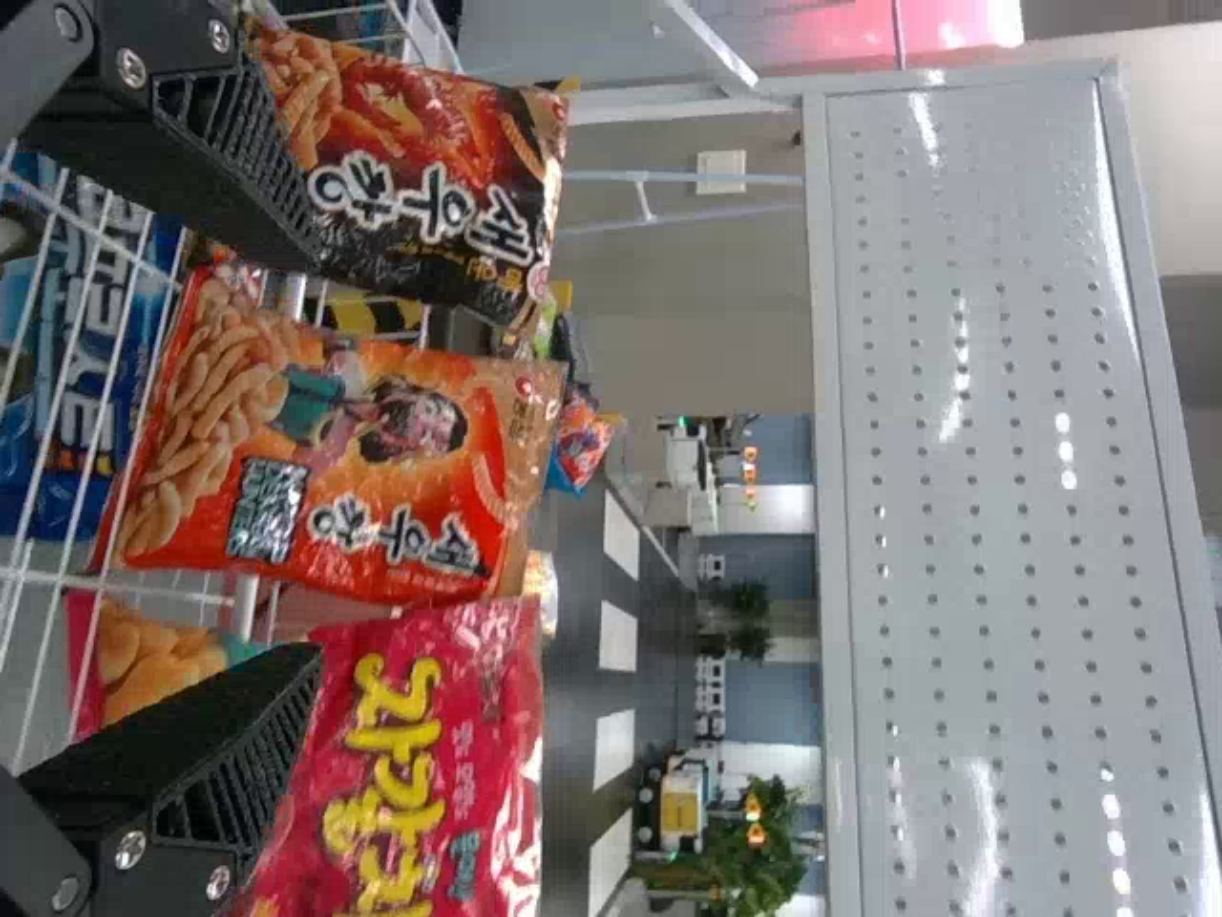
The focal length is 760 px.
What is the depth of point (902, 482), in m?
0.41
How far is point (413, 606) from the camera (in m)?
0.41
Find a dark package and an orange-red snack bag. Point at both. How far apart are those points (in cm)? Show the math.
Dark package: pixel (430, 167), depth: about 43.9 cm
Orange-red snack bag: pixel (346, 467), depth: about 39.8 cm
Gap across the image: about 17.9 cm
Depth gap = 43.9 - 39.8 = 4.1 cm
Distance = sqrt(gap across the image^2 + depth gap^2) = sqrt(17.9^2 + 4.1^2) = 18.4 cm
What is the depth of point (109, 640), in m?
0.35
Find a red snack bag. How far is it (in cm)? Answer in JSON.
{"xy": [409, 807], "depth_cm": 35.3}
